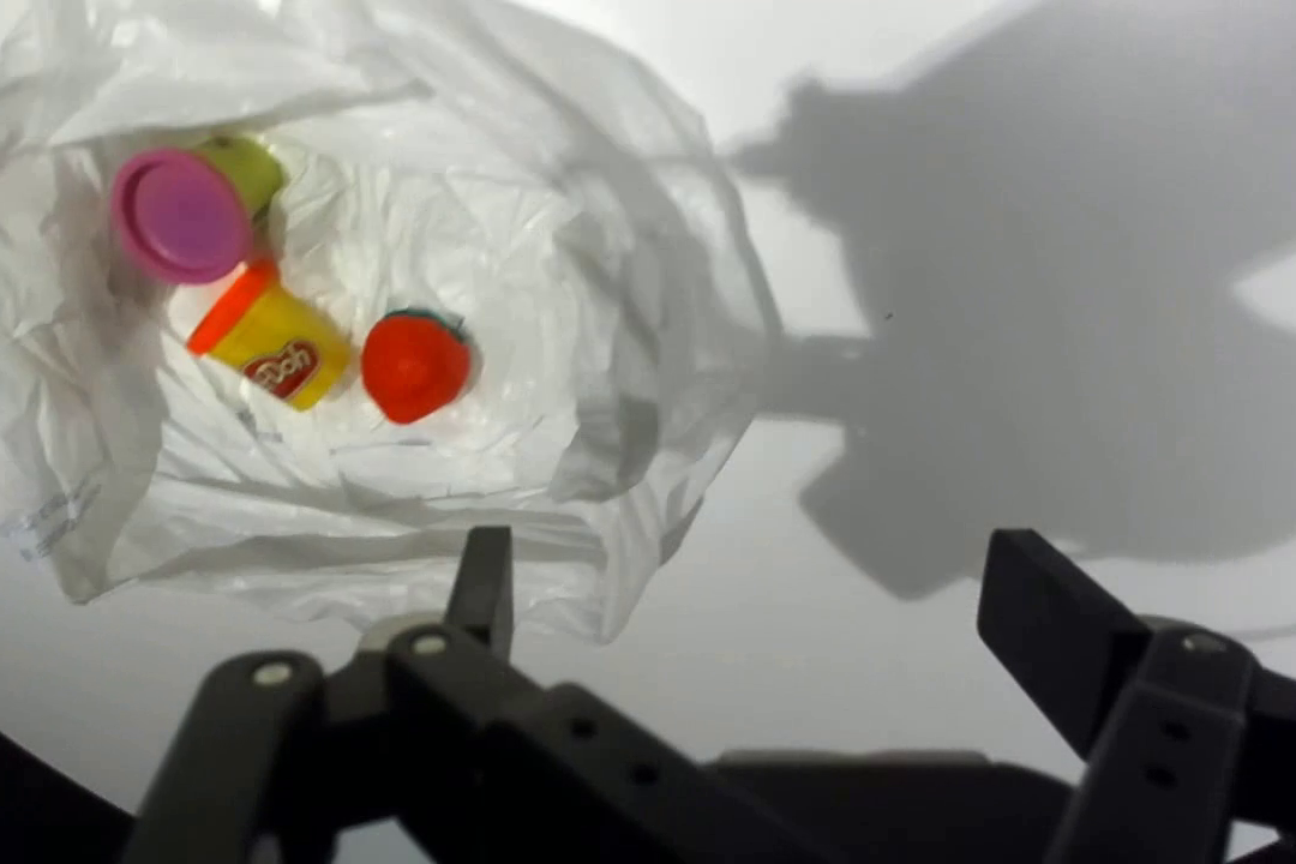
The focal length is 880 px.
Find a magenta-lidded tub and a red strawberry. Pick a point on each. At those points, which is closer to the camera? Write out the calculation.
Magenta-lidded tub: at (190, 214), depth ≈ 33.1 cm
Red strawberry: at (415, 369), depth ≈ 37.1 cm
Depths: 33.1 < 37.1
Closer: magenta-lidded tub
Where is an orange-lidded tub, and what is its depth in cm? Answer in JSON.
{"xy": [274, 343], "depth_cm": 37.1}
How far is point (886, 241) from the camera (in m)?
0.358
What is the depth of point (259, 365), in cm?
37.2
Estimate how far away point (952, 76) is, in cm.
32.3
